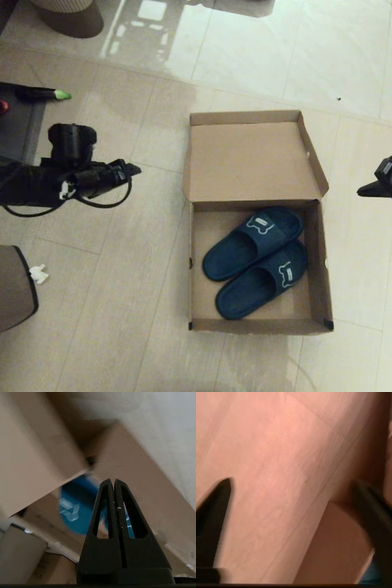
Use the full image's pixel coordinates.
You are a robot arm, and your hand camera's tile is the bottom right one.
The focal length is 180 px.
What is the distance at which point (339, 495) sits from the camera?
37.7cm

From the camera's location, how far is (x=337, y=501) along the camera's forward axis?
37.6 cm

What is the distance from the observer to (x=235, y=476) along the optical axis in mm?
302

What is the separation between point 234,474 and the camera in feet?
0.988

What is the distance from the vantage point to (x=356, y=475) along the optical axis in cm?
37.2

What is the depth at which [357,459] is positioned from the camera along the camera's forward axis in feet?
1.182

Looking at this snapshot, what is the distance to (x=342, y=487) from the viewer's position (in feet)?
1.231

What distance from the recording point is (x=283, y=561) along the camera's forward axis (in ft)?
1.283

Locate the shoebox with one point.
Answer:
(337, 544)
